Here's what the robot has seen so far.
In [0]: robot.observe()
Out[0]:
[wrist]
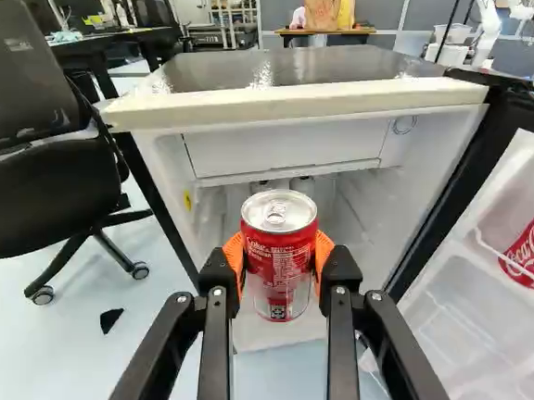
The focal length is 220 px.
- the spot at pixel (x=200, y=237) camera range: 14.9 in
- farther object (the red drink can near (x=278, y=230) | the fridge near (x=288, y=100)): The fridge
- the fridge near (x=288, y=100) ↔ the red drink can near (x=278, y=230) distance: 5.9 in
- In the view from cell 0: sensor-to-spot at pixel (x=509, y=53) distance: 95.4 in
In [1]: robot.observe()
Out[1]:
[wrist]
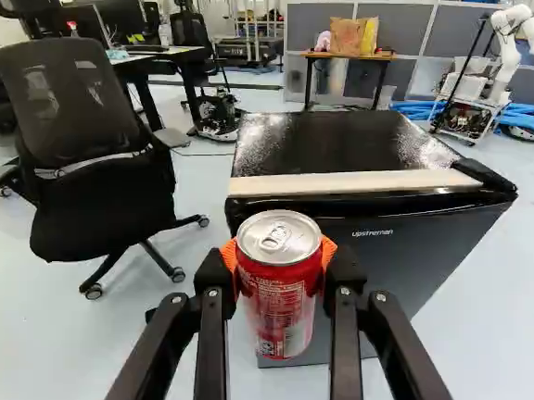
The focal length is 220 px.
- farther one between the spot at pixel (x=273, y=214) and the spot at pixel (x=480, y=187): The spot at pixel (x=480, y=187)
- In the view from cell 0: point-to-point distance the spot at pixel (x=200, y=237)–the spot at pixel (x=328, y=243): 10.3 in
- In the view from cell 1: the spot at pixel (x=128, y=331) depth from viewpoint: 36.7 in
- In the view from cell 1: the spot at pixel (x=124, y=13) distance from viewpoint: 72.2 in
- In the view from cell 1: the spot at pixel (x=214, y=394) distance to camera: 3.2 in
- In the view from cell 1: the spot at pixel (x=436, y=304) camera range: 38.1 in
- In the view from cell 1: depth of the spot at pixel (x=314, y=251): 4.9 in
